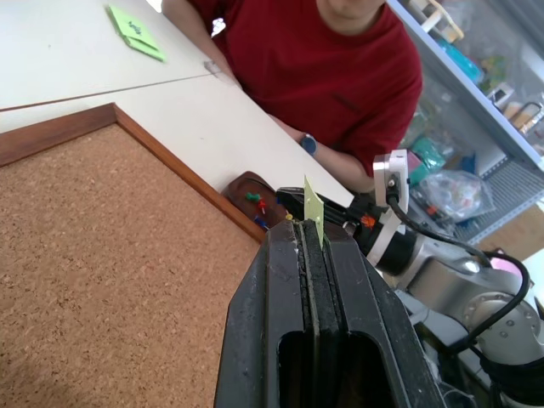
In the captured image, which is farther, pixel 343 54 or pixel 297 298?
pixel 343 54

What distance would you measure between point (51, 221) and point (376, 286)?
0.172m

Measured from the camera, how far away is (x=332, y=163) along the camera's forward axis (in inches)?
30.56

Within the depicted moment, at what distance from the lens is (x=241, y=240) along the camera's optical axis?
28.4cm

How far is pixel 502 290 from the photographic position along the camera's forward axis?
277 millimetres

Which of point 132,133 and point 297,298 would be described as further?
point 132,133

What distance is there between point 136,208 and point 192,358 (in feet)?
0.336

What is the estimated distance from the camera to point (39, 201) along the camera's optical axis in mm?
176

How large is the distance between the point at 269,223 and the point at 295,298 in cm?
27.2

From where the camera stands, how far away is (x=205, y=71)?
0.570 meters

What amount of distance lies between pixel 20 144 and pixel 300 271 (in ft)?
0.654

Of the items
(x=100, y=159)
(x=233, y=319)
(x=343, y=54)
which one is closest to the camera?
(x=233, y=319)

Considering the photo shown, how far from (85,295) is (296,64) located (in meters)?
0.638

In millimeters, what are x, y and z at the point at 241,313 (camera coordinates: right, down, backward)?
(-6, 21, -65)

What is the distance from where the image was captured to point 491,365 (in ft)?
0.971

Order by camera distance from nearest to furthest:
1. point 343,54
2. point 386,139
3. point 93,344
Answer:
point 93,344 < point 343,54 < point 386,139

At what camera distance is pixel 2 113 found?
20.8 cm

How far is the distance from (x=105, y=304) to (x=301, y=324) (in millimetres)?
139

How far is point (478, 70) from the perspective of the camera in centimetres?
127.5

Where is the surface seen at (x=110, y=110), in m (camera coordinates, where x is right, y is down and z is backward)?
(-0.132, -0.078, -0.272)

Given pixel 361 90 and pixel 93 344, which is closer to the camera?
pixel 93 344

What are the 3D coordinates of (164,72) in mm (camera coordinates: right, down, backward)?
(-142, -176, -441)

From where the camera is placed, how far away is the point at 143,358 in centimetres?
16.0
